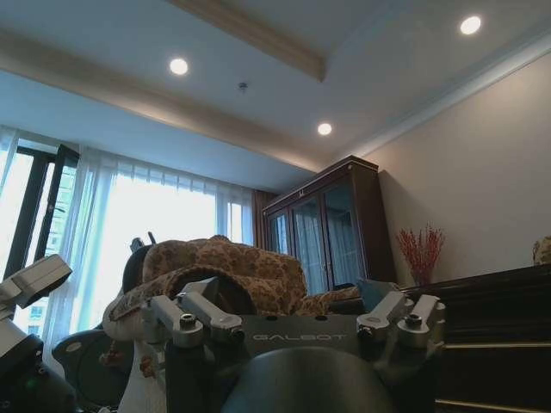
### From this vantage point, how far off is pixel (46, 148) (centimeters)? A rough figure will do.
342 cm

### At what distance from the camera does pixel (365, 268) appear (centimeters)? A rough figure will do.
302 cm

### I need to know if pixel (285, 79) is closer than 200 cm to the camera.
no

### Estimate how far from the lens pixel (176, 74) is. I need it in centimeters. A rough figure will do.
289 cm

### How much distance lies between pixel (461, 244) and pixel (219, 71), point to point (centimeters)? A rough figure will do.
248 cm

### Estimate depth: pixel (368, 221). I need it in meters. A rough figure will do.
3.23 m

